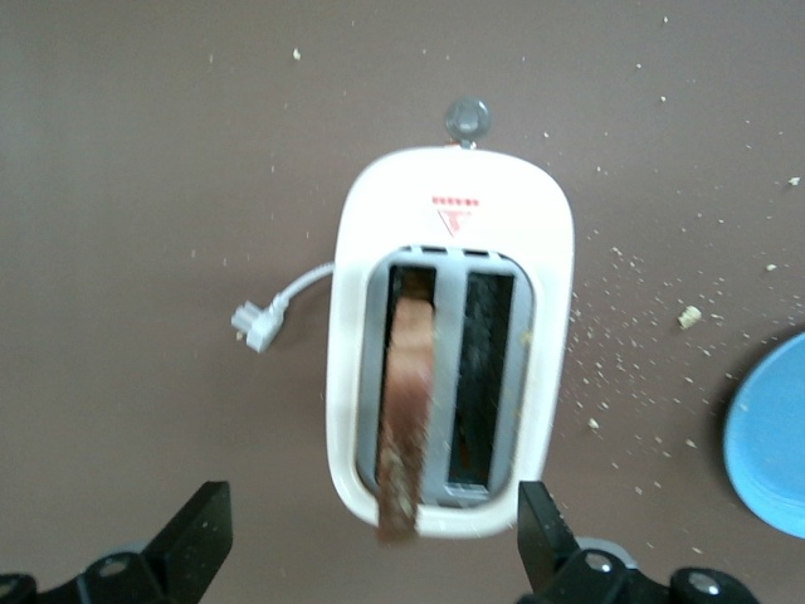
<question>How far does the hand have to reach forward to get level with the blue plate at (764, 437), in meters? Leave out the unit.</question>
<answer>0.251</answer>
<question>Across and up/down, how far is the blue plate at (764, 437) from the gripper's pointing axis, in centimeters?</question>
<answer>32.1 to the right / 7.3 down</answer>
